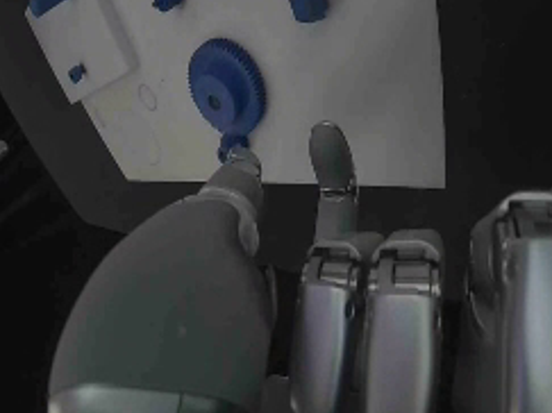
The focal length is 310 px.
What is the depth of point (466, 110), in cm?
15.6
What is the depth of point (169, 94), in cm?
26.1
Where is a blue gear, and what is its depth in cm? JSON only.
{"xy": [226, 82], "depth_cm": 19.8}
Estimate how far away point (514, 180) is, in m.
0.162
